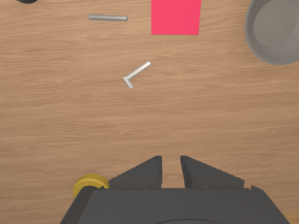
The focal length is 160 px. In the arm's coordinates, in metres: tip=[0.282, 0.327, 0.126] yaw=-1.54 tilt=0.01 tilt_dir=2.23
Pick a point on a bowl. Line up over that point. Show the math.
Bowl: at (287, 28)
Going straight down, the gripper lands at: (166, 103)
Gap right in the image ≈ 0.211 m
Gap up in the image ≈ 0.136 m
Image right, in the arm's axes = (cos(yaw), sin(yaw)) = (cos(-1.54), sin(-1.54)) = (0.031, -1.000)
Image up, in the arm's axes = (-sin(yaw), cos(yaw)) = (1.000, 0.031)
Move = gap right × image right + gap up × image up = 0.211 × (0.031, -1.000) + 0.136 × (1.000, 0.031) = (0.143, -0.207) m
Target = tip + move = (0.282, 0.327) + (0.143, -0.207) = (0.425, 0.120) m
Length of the move = √(0.143² + (-0.207)²) = 0.252 m
Lined up before the move (within 0.02 m)? 0.252 ≥ 0.02, so no
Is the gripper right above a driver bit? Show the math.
Driver bit: at (108, 18)
Going straight down, the gripper lands at: (166, 103)
Gap right in the image ≈ -0.100 m
Gap up in the image ≈ 0.153 m
Image right, in the arm's axes = (cos(yaw), sin(yaw)) = (cos(-1.54), sin(-1.54)) = (0.031, -1.000)
Image up, in the arm's axes = (-sin(yaw), cos(yaw)) = (1.000, 0.031)
Move = gap right × image right + gap up × image up = -0.100 × (0.031, -1.000) + 0.153 × (1.000, 0.031) = (0.150, 0.105) m
Target = tip + move = (0.282, 0.327) + (0.150, 0.105) = (0.432, 0.432) m
Length of the move = √(0.150² + 0.105²) = 0.183 m
Lined up (within 0.02 m)? 0.183 ≥ 0.02, so no
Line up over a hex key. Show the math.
Hex key: at (135, 73)
Going straight down, the gripper lands at: (166, 103)
Gap right in the image ≈ -0.058 m
Gap up in the image ≈ 0.060 m
Image right, in the arm's axes = (cos(yaw), sin(yaw)) = (cos(-1.54), sin(-1.54)) = (0.031, -1.000)
Image up, in the arm's axes = (-sin(yaw), cos(yaw)) = (1.000, 0.031)
Move = gap right × image right + gap up × image up = -0.058 × (0.031, -1.000) + 0.060 × (1.000, 0.031) = (0.058, 0.060) m
Target = tip + move = (0.282, 0.327) + (0.058, 0.060) = (0.340, 0.387) m
Length of the move = √(0.058² + 0.060²) = 0.083 m
Lined up before the move (within 0.02 m)? 0.083 ≥ 0.02, so no
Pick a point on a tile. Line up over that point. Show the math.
Tile: at (175, 17)
Going straight down, the gripper lands at: (166, 103)
Gap right in the image ≈ 0.015 m
Gap up in the image ≈ 0.156 m
Image right, in the arm's axes = (cos(yaw), sin(yaw)) = (cos(-1.54), sin(-1.54)) = (0.031, -1.000)
Image up, in the arm's axes = (-sin(yaw), cos(yaw)) = (1.000, 0.031)
Move = gap right × image right + gap up × image up = 0.015 × (0.031, -1.000) + 0.156 × (1.000, 0.031) = (0.156, -0.010) m
Target = tip + move = (0.282, 0.327) + (0.156, -0.010) = (0.438, 0.317) m
Length of the move = √(0.156² + (-0.010)²) = 0.156 m
Lined up before the move (within 0.02 m)? 0.156 ≥ 0.02, so no
